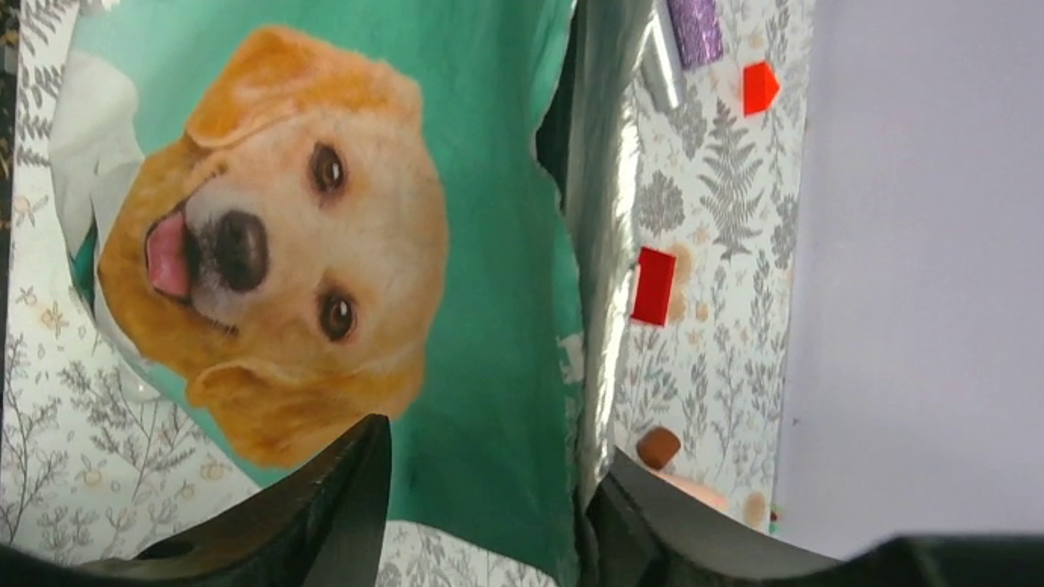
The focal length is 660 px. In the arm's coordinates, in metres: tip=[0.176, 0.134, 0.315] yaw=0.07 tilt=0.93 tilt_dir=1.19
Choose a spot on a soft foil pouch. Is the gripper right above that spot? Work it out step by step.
Soft foil pouch: pixel (324, 262)
Spot straight below the gripper: (461, 426)
Error right in the image ≈ -0.021 m
Error up in the image ≈ 0.040 m
Image right, in the arm's axes = (cos(yaw), sin(yaw)) = (cos(0.07), sin(0.07)) = (0.998, 0.070)
Image up, in the arm's axes = (-sin(yaw), cos(yaw)) = (-0.070, 0.998)
Move = error right × image right + error up × image up = -0.021 × (0.998, 0.070) + 0.040 × (-0.070, 0.998) = (-0.024, 0.038) m
Target = tip + move = (0.176, 0.134) + (-0.024, 0.038) = (0.152, 0.172) m
Distance to move = √((-0.024)² + 0.038²) = 0.045 m
Lined up (within 0.02 m)? 0.045 ≥ 0.02, so no
